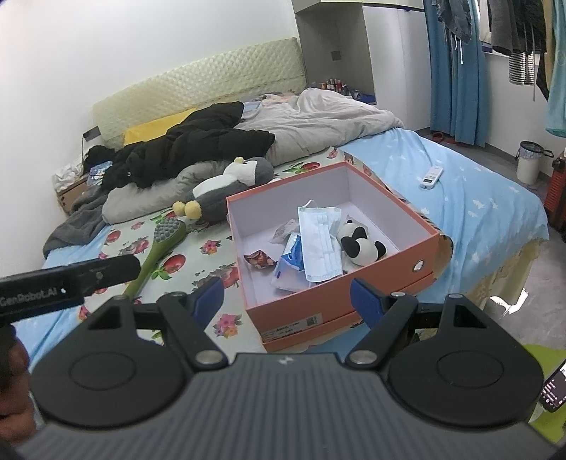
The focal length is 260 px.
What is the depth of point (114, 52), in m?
1.52
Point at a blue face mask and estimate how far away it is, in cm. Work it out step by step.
Pixel: (320, 244)
Edge pixels: (301, 243), (338, 242)
Span in the image = sqrt((338 - 301)**2 + (243 - 242)**2) = 37 px
Actual span ~ 7.4 cm
Depth = focal length * actual span / span in the image = 260 * 7.4 / 37 = 52.0 cm
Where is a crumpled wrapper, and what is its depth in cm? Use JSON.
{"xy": [260, 260], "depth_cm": 53.3}
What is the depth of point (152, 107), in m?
1.80
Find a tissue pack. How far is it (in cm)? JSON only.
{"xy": [290, 262], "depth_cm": 45.7}
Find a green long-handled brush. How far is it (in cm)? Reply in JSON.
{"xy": [159, 253], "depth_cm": 64.8}
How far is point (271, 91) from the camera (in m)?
2.06
